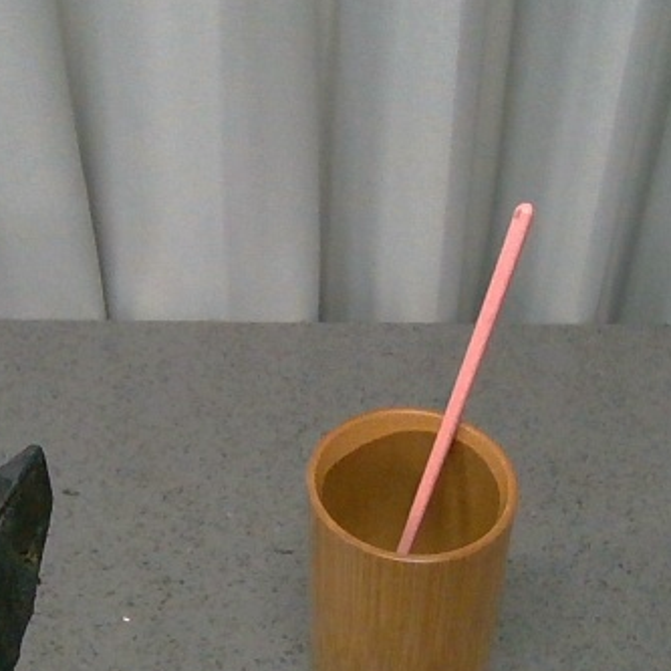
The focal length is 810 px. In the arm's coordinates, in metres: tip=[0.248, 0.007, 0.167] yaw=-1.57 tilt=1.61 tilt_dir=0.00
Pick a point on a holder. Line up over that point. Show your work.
Holder: pixel (412, 583)
Going straight down, the gripper lands: below the picture
Error right in the picture: about 0.028 m
Error up in the picture: about 0.124 m
Picture right, in the arm's axes = (cos(yaw), sin(yaw)) = (cos(-1.57), sin(-1.57)) = (0.001, -1.000)
Picture up, in the arm's axes = (-sin(yaw), cos(yaw)) = (1.000, 0.001)
Move = error right * picture right + error up * picture up = 0.028 * (0.001, -1.000) + 0.124 * (1.000, 0.001) = (0.124, -0.028) m
Goal = tip + move = (0.248, 0.007) + (0.124, -0.028) = (0.372, -0.021) m
Length of the move = sqrt(0.124^2 + (-0.028)^2) = 0.127 m
Lined up before moving (within 0.02 m)? 0.127 >= 0.02, so no
